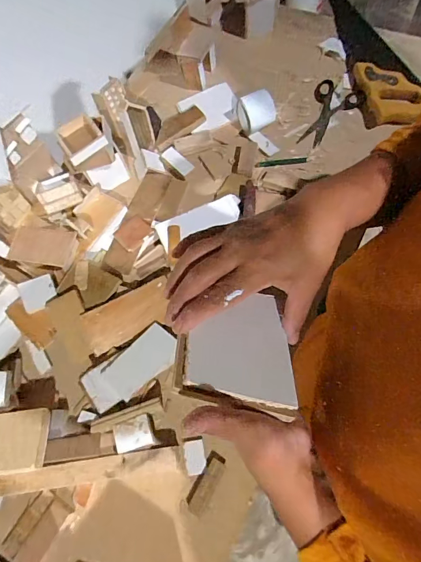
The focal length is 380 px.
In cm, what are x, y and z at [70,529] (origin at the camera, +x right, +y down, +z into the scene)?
(-16.8, 29.8, 45.3)

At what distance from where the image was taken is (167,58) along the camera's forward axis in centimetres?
76.9

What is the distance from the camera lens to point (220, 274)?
0.295 m

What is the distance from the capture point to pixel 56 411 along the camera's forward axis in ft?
1.655

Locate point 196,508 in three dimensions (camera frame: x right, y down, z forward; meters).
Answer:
(-0.017, 0.270, 0.448)

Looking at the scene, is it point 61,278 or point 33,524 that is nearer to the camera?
point 33,524

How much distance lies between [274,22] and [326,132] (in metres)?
0.305

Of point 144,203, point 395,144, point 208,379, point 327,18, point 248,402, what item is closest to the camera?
point 248,402

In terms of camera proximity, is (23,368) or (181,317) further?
(23,368)

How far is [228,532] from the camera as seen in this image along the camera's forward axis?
44.3 centimetres

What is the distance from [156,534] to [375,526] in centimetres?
30.9

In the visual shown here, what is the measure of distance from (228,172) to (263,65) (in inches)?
9.39

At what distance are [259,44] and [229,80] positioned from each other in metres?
0.107

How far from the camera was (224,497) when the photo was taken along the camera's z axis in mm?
452

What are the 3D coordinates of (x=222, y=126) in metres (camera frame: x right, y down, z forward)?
(0.022, -0.273, 0.666)

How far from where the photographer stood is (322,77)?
70.0cm

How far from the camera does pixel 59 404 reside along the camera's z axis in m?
0.520

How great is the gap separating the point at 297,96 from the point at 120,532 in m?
0.733

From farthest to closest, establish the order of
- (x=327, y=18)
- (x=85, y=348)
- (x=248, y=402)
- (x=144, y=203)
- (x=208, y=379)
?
(x=327, y=18)
(x=144, y=203)
(x=85, y=348)
(x=208, y=379)
(x=248, y=402)

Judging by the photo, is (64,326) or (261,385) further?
(64,326)

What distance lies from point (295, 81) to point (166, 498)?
2.330 ft

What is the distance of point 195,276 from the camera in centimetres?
29.6

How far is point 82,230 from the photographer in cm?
59.0
